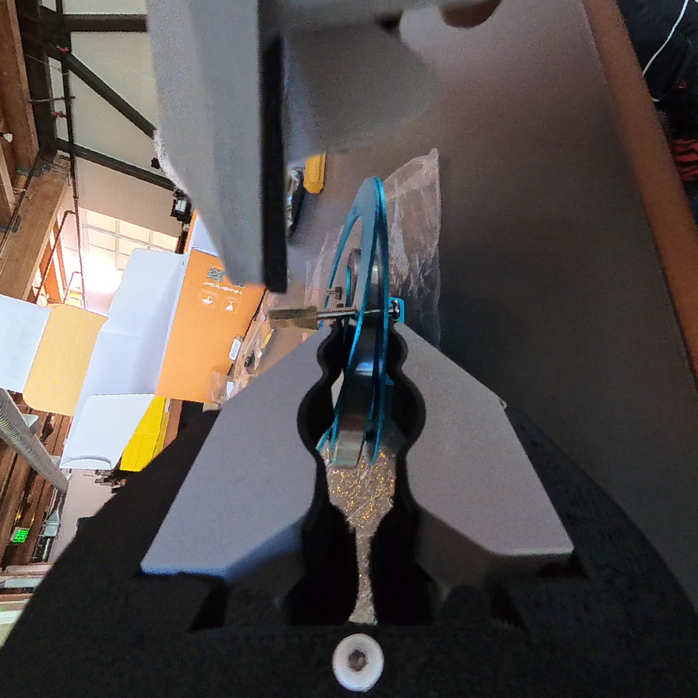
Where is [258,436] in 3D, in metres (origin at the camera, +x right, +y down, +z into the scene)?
(-0.019, 0.019, 0.088)

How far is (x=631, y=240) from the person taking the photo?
0.115 meters

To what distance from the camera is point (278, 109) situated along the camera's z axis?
0.074 m

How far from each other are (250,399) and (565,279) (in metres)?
0.101

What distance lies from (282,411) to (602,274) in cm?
9.8

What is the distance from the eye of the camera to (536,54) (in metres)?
0.168

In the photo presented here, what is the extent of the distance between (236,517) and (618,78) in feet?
0.554

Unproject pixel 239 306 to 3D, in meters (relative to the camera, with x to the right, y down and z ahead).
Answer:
(-0.130, -0.047, 0.514)

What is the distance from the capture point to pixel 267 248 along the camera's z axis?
0.244ft

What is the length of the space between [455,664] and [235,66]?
0.083 m

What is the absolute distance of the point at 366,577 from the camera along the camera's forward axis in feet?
0.615

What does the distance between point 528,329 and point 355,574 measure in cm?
13.8

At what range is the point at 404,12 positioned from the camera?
0.303 metres

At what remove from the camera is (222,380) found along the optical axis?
22.50 inches

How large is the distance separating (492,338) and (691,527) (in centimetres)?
8.2

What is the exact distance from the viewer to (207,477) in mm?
78

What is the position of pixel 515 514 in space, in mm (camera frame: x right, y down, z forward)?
(28, 28, 69)

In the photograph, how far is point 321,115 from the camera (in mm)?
130
